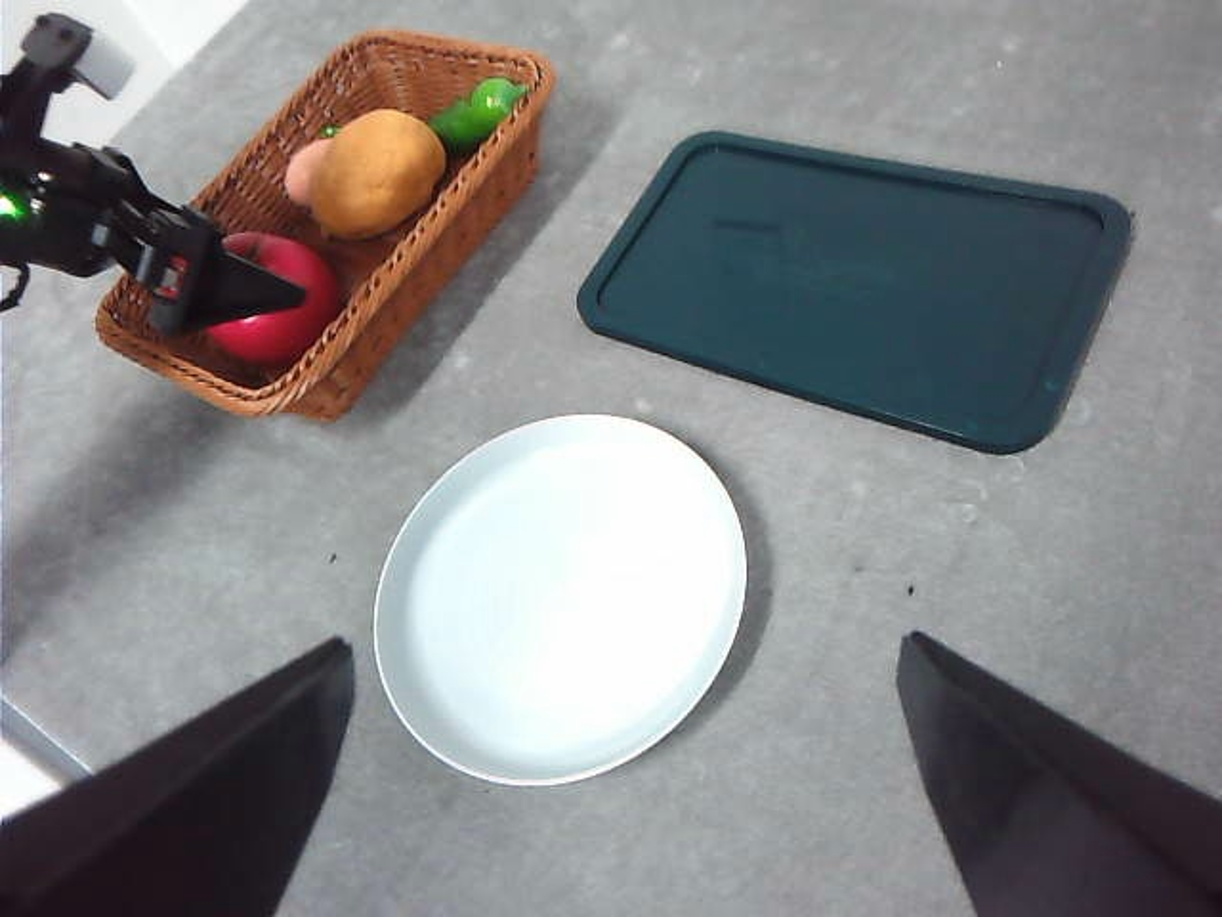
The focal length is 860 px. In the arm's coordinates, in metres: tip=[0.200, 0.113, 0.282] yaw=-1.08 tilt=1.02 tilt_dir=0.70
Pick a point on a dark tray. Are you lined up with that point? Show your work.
Dark tray: pixel (919, 297)
Where the gripper would land if it went straight down: (833, 914)
Offset right in the image: about 0.082 m
Offset up in the image: about 0.283 m
Image right, in the arm's axes = (cos(yaw), sin(yaw)) = (cos(-1.08), sin(-1.08)) = (0.471, -0.882)
Image up, in the arm's axes = (-sin(yaw), cos(yaw)) = (0.882, 0.471)
Move = offset right * image right + offset up * image up = 0.082 * (0.471, -0.882) + 0.283 * (0.882, 0.471) = (0.288, 0.061) m
New position = tip + move = (0.200, 0.113) + (0.288, 0.061) = (0.488, 0.174) m
Length of the move = sqrt(0.288^2 + 0.061^2) = 0.294 m
Lined up (within 0.02 m)? 0.294 >= 0.02, so no
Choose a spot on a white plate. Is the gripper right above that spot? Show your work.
White plate: pixel (562, 587)
Where the gripper would land if it went straight down: (833, 914)
Offset right in the image: about -0.110 m
Offset up in the image: about 0.142 m
Image right, in the arm's axes = (cos(yaw), sin(yaw)) = (cos(-1.08), sin(-1.08)) = (0.471, -0.882)
Image up, in the arm's axes = (-sin(yaw), cos(yaw)) = (0.882, 0.471)
Move = offset right * image right + offset up * image up = -0.110 * (0.471, -0.882) + 0.142 * (0.882, 0.471) = (0.073, 0.164) m
New position = tip + move = (0.200, 0.113) + (0.073, 0.164) = (0.273, 0.277) m
Length of the move = sqrt(0.073^2 + 0.164^2) = 0.180 m
Lined up (within 0.02 m)? 0.180 >= 0.02, so no
